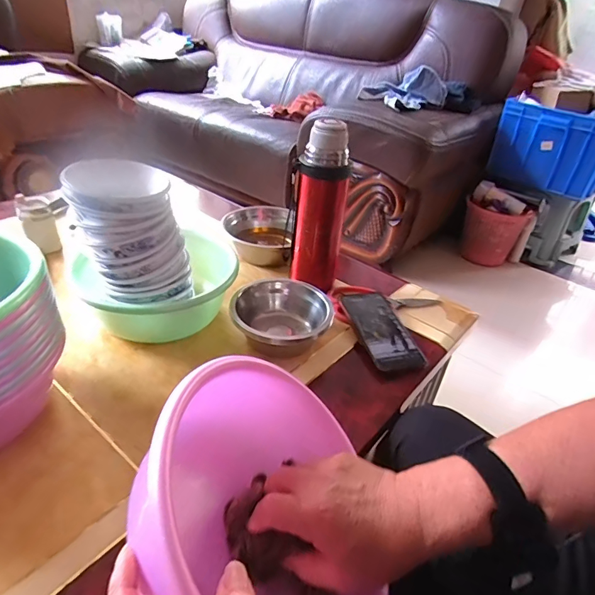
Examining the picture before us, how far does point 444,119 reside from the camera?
1.61m

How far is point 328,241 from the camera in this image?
0.69 meters

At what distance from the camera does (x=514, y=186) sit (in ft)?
6.17

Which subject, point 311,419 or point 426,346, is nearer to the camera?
point 311,419

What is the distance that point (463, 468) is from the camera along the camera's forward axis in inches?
12.30

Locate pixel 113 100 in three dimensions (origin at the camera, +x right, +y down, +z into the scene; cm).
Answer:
(-80.8, -86.6, 187.0)

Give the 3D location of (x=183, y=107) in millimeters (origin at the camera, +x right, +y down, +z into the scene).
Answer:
(-674, -1120, 2514)

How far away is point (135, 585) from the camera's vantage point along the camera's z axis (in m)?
0.24

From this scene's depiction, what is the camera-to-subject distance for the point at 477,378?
4.297ft

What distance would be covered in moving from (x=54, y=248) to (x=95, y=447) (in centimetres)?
44.6

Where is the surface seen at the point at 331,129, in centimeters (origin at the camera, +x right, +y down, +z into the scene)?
(4.5, -22.7, 57.3)

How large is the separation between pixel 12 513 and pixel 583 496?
18.04 inches

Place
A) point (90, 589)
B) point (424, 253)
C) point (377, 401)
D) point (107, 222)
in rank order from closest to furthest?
1. point (90, 589)
2. point (107, 222)
3. point (377, 401)
4. point (424, 253)

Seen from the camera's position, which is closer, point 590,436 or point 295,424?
point 590,436

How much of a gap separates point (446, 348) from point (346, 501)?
0.38 m

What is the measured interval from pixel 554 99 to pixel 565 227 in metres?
0.62

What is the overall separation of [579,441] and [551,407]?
1.21m

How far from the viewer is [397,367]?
0.56 meters

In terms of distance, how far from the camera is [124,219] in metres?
0.47

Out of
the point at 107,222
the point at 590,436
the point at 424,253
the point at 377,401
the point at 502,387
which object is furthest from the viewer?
the point at 424,253

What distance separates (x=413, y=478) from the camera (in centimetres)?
31.8

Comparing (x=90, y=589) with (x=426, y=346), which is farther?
(x=426, y=346)

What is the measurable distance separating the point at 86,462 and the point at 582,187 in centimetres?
209.5
